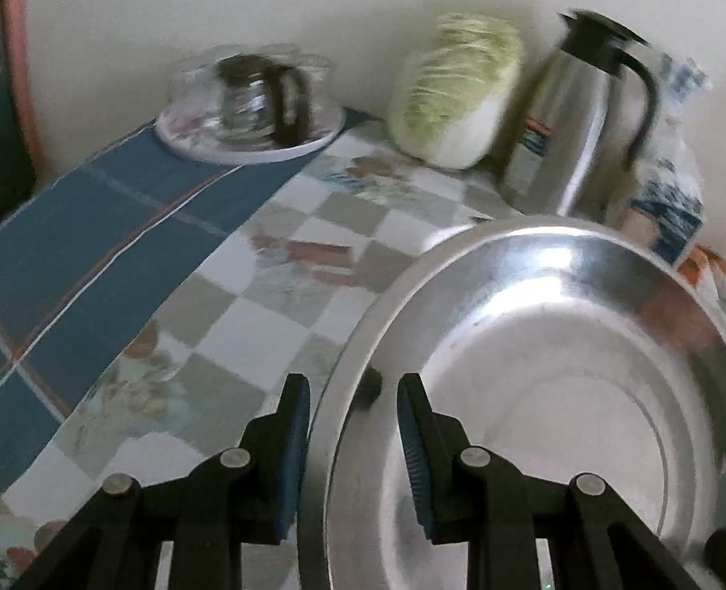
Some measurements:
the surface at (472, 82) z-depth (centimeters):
38.0
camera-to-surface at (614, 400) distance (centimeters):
15.5
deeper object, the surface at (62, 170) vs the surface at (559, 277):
surface at (62, 170)
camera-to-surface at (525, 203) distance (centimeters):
46.3
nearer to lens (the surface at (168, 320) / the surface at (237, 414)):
surface at (237, 414)
